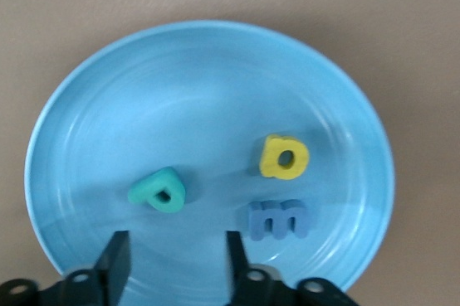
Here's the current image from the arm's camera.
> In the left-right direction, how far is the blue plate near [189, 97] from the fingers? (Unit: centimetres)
right by 0.6 cm
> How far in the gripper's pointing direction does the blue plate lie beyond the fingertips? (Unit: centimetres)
1.6 cm
